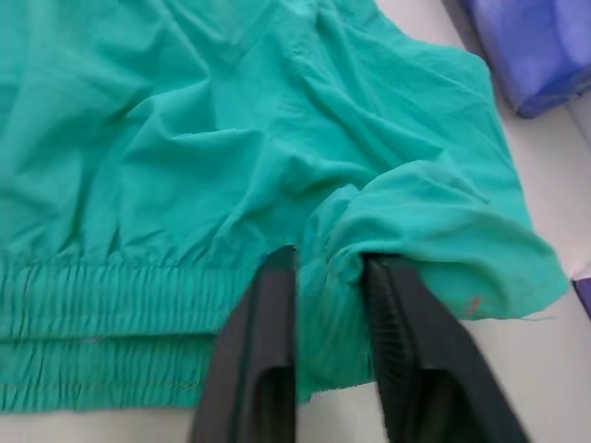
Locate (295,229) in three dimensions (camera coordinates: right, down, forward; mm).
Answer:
(2, 3, 120)

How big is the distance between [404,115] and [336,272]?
139 millimetres

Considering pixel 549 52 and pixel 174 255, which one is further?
pixel 549 52

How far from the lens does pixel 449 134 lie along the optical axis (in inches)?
7.62

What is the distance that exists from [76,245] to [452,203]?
0.337 ft

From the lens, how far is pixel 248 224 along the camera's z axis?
11.0 centimetres

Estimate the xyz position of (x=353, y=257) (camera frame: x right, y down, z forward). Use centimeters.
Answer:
(1.4, 0.8, 8.4)

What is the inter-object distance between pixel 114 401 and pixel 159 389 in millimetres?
12

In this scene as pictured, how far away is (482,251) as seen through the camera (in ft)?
0.325

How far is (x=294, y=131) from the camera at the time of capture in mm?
148

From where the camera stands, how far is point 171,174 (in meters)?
0.110

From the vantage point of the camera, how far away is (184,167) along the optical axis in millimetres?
112

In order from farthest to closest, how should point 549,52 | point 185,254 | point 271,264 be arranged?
point 549,52 > point 185,254 > point 271,264

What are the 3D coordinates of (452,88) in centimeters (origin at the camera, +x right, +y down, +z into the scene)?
(9.2, -7.6, 20.6)

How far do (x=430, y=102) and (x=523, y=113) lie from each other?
0.268m

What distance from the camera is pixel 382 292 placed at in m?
0.074

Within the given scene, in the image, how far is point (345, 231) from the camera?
0.294 ft

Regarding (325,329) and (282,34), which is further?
(282,34)

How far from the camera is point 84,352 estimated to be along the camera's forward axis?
9.3cm

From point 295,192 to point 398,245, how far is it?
48 mm

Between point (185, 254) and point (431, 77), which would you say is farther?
point (431, 77)

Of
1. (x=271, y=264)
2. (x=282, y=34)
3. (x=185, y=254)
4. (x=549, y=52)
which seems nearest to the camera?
(x=271, y=264)

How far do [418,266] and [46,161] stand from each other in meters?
0.103
